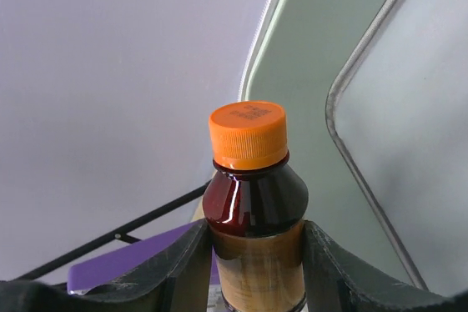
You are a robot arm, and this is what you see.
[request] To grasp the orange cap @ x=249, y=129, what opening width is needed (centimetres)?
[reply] 2.6 centimetres.
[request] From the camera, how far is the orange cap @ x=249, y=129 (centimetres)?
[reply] 10.7 centimetres.
